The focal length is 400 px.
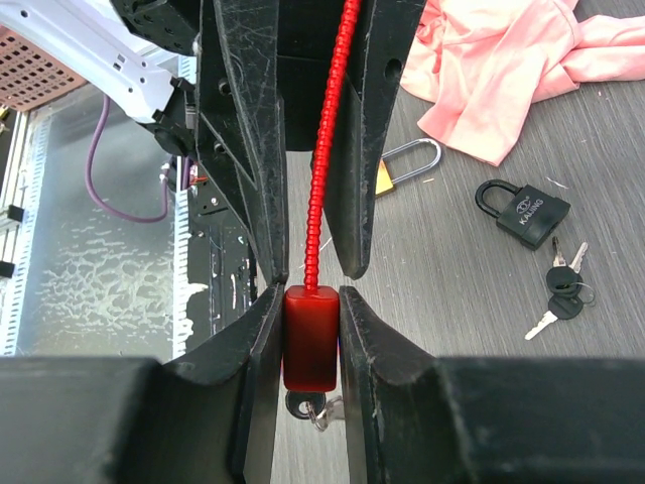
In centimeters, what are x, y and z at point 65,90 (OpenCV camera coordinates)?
(-53.5, -33.2, 83.2)

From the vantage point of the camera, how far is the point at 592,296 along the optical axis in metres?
0.384

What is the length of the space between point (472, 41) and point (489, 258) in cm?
24.6

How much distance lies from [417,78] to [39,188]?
0.742 m

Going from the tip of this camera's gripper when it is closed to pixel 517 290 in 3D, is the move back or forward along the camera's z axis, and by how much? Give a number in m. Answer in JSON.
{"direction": "forward", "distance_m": 0.261}

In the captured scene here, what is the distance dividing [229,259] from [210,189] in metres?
0.120

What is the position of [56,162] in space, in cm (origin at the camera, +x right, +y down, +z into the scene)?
(-52.1, -16.8, 78.5)

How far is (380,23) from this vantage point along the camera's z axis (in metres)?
0.137

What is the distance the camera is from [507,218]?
41.3 centimetres

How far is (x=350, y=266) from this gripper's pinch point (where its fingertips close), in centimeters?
2.0

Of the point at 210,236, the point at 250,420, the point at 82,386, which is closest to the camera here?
the point at 82,386

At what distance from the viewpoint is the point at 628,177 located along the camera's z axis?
0.402 m

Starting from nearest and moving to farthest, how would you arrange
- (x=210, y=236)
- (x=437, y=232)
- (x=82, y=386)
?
(x=82, y=386) → (x=437, y=232) → (x=210, y=236)

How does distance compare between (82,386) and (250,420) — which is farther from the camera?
(250,420)

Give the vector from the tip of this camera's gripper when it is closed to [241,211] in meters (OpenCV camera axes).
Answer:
(-0.030, -0.033, 0.019)

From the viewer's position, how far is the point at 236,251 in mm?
559

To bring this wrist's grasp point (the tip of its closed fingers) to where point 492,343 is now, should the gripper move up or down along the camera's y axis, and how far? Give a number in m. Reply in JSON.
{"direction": "down", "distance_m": 0.082}

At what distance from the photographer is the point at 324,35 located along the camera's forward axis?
6.09 inches

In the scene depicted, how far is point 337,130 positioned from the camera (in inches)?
6.30

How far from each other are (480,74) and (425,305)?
27.2 centimetres

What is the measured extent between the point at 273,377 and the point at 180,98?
0.465 m

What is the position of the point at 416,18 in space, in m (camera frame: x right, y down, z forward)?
(0.036, -0.082, 0.141)

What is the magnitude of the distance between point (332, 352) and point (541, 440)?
0.323 feet

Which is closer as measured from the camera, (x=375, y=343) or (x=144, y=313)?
(x=375, y=343)

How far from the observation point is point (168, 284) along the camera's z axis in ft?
1.917

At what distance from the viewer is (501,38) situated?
1.431 ft

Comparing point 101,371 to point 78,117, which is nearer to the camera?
point 101,371
